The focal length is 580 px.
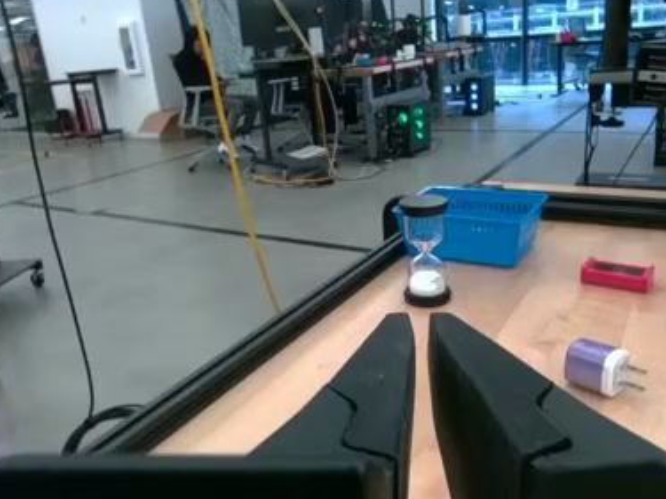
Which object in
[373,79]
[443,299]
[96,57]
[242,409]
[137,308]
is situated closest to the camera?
[242,409]

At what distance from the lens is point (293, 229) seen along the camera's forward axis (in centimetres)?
328.9

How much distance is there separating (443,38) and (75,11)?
144.74 inches

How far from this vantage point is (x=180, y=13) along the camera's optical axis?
5901 millimetres

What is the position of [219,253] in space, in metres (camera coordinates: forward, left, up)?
(3.105, 0.602, -0.017)

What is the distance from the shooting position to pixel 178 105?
611.8 centimetres

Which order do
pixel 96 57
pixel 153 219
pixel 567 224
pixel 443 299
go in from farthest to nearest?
pixel 96 57 > pixel 153 219 > pixel 567 224 > pixel 443 299

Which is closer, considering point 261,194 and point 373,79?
point 261,194

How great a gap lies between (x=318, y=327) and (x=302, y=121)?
4.38 metres

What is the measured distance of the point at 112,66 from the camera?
234.35 inches

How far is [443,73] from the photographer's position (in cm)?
521.2

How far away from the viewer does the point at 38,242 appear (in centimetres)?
347.2

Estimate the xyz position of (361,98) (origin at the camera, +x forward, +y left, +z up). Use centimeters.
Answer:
(450.2, -22.7, 119.2)

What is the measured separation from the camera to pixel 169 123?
6074mm

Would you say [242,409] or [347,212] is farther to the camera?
[347,212]

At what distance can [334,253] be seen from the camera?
2.90m

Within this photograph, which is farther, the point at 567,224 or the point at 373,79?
the point at 373,79

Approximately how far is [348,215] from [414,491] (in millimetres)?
3092

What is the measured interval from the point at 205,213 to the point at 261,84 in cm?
118.4

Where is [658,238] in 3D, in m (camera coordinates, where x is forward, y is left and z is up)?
(0.642, -0.375, 0.012)

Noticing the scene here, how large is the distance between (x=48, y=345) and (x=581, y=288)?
2.33 metres

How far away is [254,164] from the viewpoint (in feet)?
14.99

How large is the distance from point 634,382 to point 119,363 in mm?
2018
